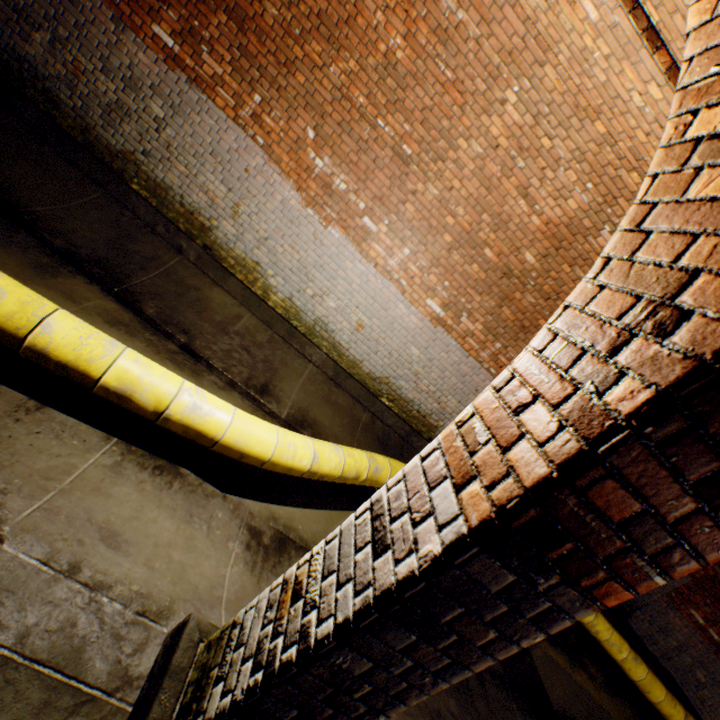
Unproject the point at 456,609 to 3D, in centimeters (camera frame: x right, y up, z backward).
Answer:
(28, -71, -103)

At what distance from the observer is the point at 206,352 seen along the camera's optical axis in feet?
15.2

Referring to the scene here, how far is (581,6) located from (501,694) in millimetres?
6392

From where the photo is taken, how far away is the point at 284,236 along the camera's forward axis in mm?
5402

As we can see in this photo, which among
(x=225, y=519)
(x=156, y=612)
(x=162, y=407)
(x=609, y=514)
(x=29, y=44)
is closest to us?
(x=609, y=514)

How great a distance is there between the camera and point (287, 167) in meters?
5.04

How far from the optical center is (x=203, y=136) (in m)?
4.92

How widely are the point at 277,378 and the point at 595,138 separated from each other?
185 inches

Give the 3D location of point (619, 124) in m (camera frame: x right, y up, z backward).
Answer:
(2.25, 2.04, -3.12)

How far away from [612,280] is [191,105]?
5.71 meters

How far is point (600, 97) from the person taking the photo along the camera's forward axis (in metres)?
3.05

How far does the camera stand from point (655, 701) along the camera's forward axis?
666 cm

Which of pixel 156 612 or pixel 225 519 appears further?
pixel 225 519

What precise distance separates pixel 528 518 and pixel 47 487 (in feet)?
8.68

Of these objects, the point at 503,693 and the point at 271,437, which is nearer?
the point at 271,437

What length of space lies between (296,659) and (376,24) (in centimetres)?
544

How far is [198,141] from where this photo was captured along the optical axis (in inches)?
195

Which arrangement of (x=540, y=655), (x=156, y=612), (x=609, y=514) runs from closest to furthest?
(x=609, y=514) → (x=156, y=612) → (x=540, y=655)

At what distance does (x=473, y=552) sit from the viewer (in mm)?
945

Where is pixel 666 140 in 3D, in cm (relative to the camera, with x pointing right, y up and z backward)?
(97, 70, -114)

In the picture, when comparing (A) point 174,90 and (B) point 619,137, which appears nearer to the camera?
(B) point 619,137

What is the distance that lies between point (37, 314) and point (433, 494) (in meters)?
2.83

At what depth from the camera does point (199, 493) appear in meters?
3.05
